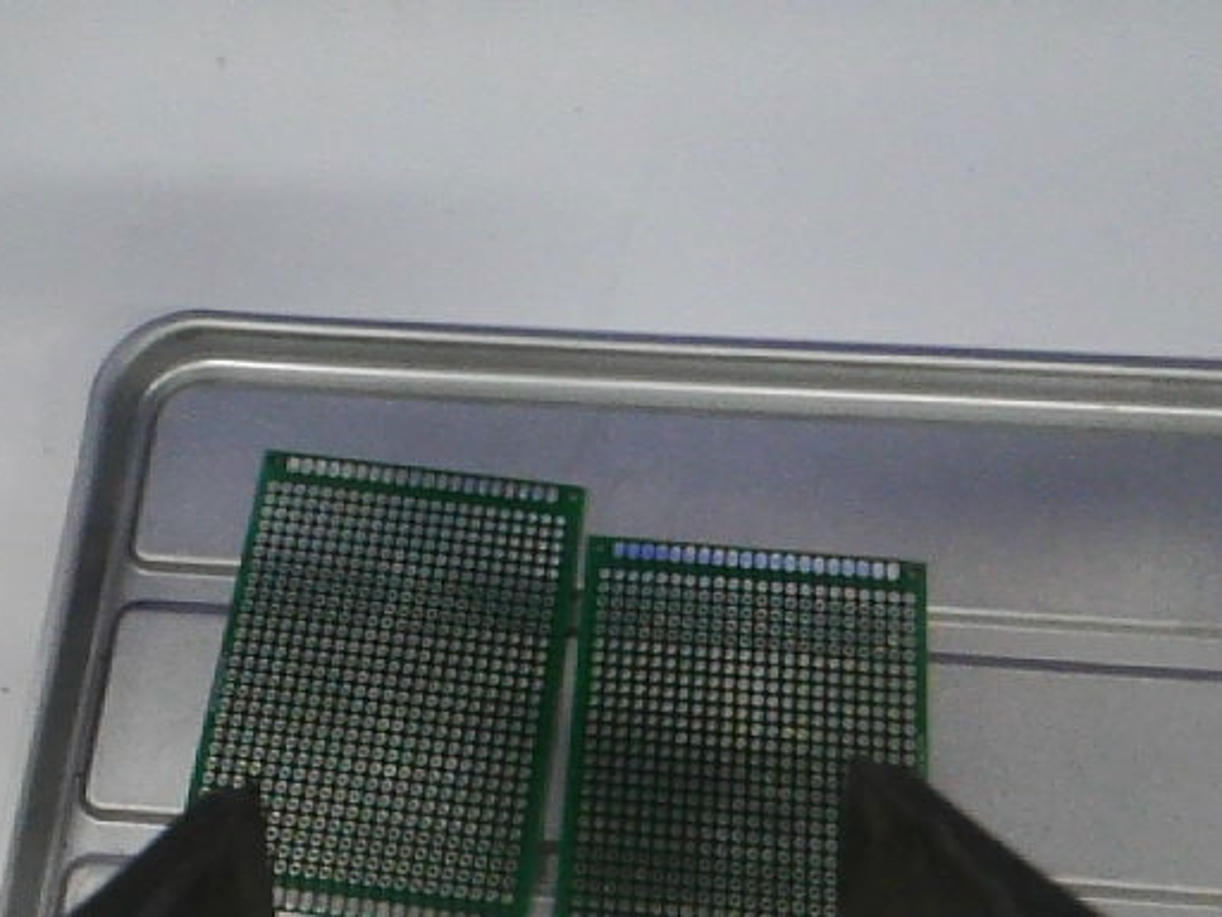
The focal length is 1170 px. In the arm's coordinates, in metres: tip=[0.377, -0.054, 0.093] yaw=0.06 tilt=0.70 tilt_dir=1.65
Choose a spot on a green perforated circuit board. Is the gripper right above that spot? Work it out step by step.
Green perforated circuit board: pixel (743, 669)
Where the gripper would land: (571, 909)
Gap right in the image ~ 0.031 m
Gap up in the image ~ 0.040 m
Image right, in the arm's axes = (cos(yaw), sin(yaw)) = (cos(0.06), sin(0.06)) = (0.998, 0.060)
Image up, in the arm's axes = (-sin(yaw), cos(yaw)) = (-0.060, 0.998)
Move = gap right * image right + gap up * image up = 0.031 * (0.998, 0.060) + 0.040 * (-0.060, 0.998) = (0.029, 0.042) m
New position = tip + move = (0.377, -0.054) + (0.029, 0.042) = (0.406, -0.012) m
Distance to move = sqrt(0.029**2 + 0.042**2) = 0.051 m
Lined up (within 0.02 m)? 0.051 >= 0.02, so no
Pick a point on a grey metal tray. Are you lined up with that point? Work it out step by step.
Grey metal tray: pixel (1103, 512)
Where the gripper would land: (571, 909)
Gap right in the image ~ 0.097 m
Gap up in the image ~ 0.067 m
Image right, in the arm's axes = (cos(yaw), sin(yaw)) = (cos(0.06), sin(0.06)) = (0.998, 0.060)
Image up, in the arm's axes = (-sin(yaw), cos(yaw)) = (-0.060, 0.998)
Move = gap right * image right + gap up * image up = 0.097 * (0.998, 0.060) + 0.067 * (-0.060, 0.998) = (0.093, 0.073) m
New position = tip + move = (0.377, -0.054) + (0.093, 0.073) = (0.470, 0.019) m
Distance to move = sqrt(0.093**2 + 0.073**2) = 0.118 m
Lined up (within 0.02 m)? 0.118 >= 0.02, so no
